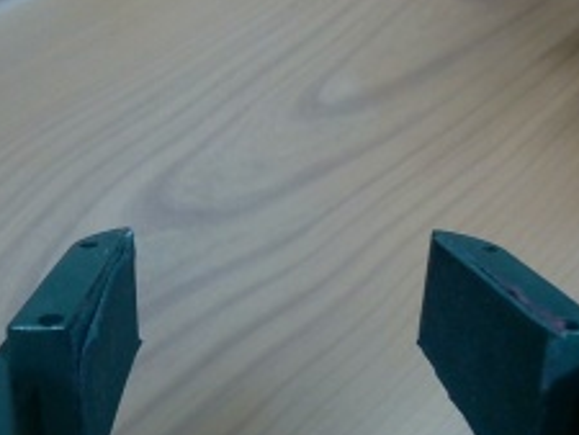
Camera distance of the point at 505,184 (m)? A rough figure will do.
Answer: 0.21 metres
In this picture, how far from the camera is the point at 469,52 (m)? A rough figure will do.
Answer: 0.24 metres
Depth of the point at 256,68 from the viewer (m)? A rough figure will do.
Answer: 0.22 metres
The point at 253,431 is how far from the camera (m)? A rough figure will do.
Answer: 0.16 metres
